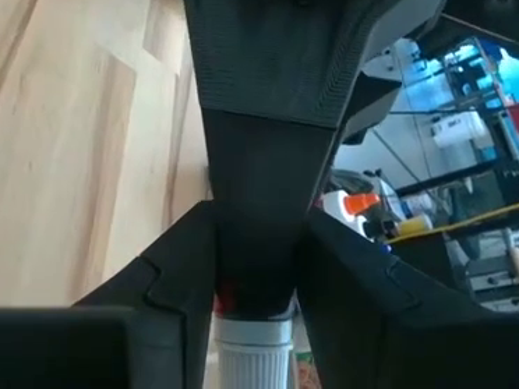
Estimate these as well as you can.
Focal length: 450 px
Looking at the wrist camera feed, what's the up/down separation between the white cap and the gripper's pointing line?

Down: 0.019 meters.

